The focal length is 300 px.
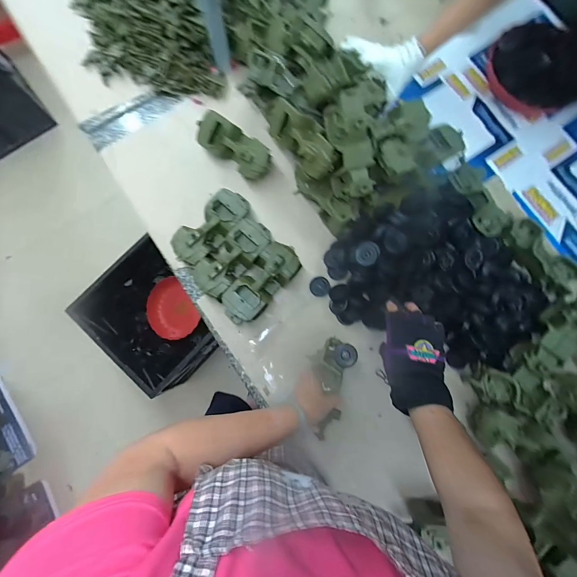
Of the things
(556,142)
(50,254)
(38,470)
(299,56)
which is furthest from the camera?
(50,254)

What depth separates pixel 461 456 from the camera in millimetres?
394

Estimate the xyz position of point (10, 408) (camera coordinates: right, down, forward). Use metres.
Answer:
(-1.218, 0.527, 1.331)

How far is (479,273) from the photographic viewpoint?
59.8cm

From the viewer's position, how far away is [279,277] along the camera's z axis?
63.9 cm

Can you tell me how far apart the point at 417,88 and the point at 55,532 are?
41.90 inches

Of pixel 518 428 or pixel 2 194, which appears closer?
pixel 518 428

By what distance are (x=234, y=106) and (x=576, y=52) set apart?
96.0 centimetres

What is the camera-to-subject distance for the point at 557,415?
1.973ft

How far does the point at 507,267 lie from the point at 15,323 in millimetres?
1943

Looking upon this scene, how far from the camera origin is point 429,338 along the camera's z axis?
1.826ft

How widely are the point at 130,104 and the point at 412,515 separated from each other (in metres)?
1.122

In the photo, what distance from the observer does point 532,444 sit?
0.602 meters

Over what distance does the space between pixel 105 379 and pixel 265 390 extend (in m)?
1.122

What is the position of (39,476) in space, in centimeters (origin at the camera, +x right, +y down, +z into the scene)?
(-106.9, 80.8, 130.1)

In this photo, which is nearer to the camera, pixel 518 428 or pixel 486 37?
pixel 518 428

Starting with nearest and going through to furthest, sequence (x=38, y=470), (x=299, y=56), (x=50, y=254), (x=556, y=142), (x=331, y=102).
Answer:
(x=331, y=102) → (x=299, y=56) → (x=556, y=142) → (x=38, y=470) → (x=50, y=254)

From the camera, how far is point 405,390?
0.526 meters

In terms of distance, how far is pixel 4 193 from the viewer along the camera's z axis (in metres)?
1.532

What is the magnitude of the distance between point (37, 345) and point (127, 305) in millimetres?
583

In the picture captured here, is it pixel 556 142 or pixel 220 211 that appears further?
pixel 556 142

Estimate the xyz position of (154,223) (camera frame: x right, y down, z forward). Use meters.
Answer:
(-0.316, -0.152, 0.713)

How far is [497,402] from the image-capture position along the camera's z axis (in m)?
0.616
